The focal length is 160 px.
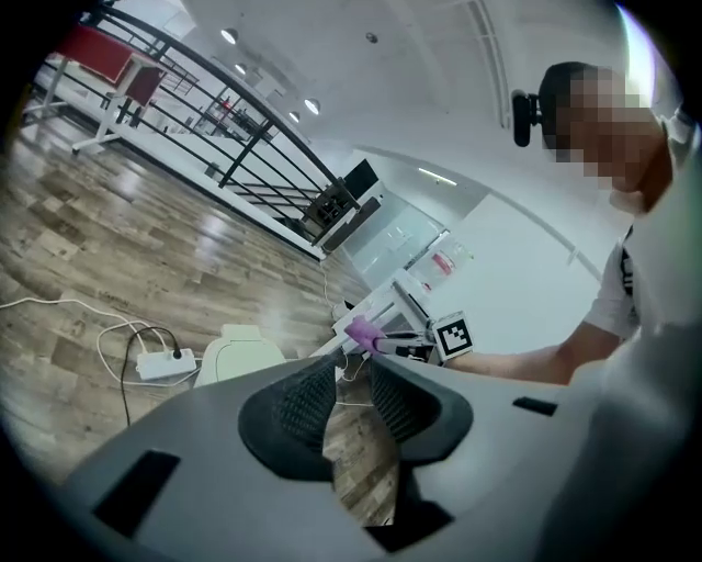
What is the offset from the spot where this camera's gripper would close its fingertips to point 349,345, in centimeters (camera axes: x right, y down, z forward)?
(-2.2, 54.0, 123.3)

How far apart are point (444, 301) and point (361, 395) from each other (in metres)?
0.989

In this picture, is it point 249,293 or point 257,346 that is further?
point 249,293

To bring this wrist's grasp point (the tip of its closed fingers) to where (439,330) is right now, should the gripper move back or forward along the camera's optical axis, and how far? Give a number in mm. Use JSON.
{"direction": "forward", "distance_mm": 153}

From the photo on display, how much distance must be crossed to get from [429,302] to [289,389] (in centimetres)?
141.7

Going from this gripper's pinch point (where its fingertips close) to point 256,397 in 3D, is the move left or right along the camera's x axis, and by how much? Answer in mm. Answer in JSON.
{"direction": "left", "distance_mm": 47}

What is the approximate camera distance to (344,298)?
91.48 inches

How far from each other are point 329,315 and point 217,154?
2.107m

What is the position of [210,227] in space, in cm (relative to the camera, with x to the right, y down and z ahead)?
(-111.5, -37.5, 105.8)

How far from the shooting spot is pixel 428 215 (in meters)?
3.789

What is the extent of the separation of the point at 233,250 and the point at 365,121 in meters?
4.204

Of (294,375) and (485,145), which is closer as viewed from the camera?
(294,375)

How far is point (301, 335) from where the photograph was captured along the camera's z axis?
3.679 feet

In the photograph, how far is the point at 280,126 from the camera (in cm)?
121.6

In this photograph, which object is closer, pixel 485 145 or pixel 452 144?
pixel 485 145

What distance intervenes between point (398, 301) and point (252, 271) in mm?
1075

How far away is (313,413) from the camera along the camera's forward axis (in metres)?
0.079

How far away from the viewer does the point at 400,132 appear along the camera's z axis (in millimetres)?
2449

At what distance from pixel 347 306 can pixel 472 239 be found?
1354 mm

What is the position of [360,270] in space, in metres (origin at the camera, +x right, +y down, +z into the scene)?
(0.239, -0.119, 4.270)

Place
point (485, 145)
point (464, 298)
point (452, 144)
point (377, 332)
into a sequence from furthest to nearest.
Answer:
point (452, 144) → point (485, 145) → point (464, 298) → point (377, 332)

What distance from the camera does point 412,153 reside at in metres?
2.137

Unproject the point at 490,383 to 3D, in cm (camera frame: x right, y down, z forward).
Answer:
(6.4, 5.0, 5.5)

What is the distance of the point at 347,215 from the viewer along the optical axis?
97.13 inches

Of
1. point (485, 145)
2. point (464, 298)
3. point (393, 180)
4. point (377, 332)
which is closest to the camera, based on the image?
point (377, 332)

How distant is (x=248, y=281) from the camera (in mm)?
1071

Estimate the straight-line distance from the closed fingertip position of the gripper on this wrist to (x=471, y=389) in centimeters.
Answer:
7.1
